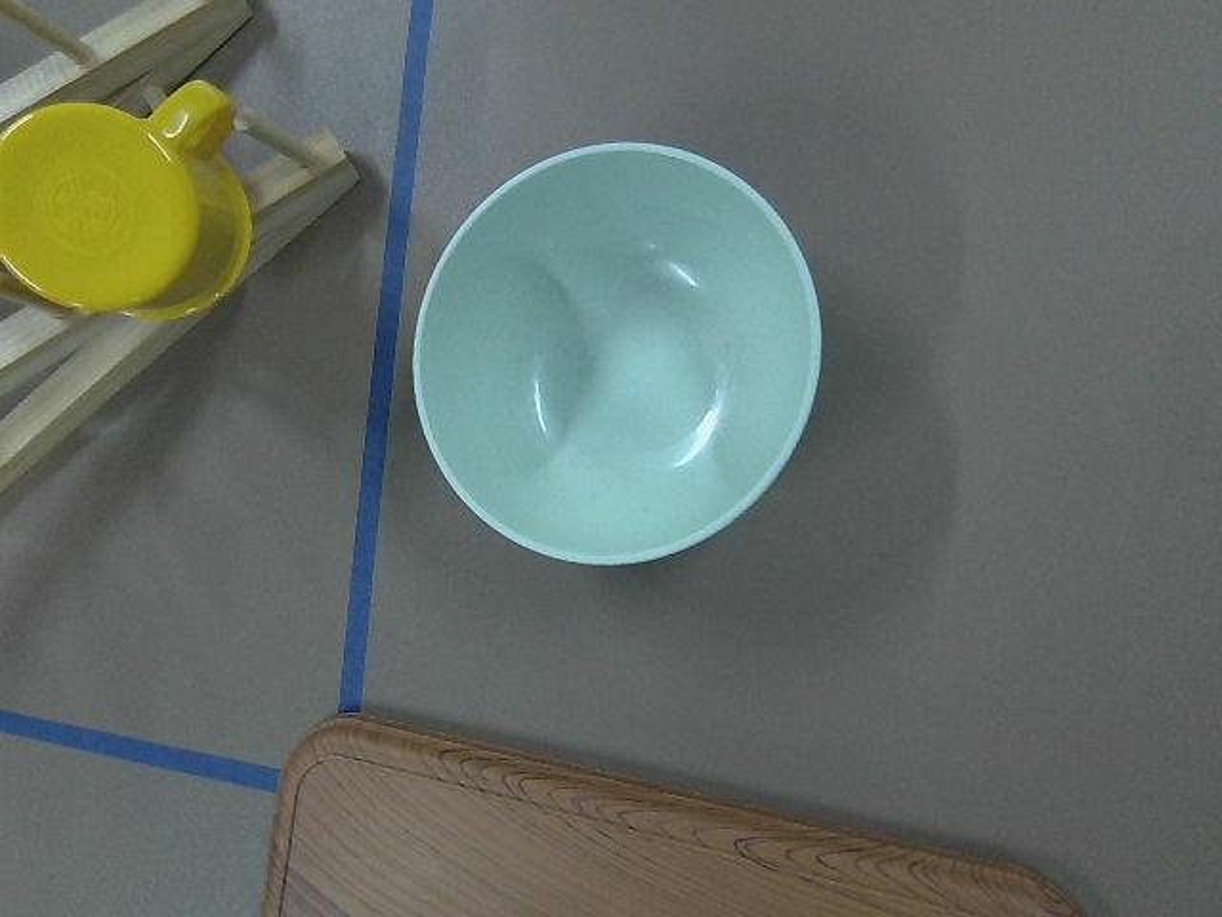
Teleop here, how wide is the pale-green bowl seen at (615, 352) so I can set the jaws, in m?
roughly 0.134 m
How far away does the yellow cup seen at (115, 213) sit from the point where this was shot, in m?
roughly 0.291 m
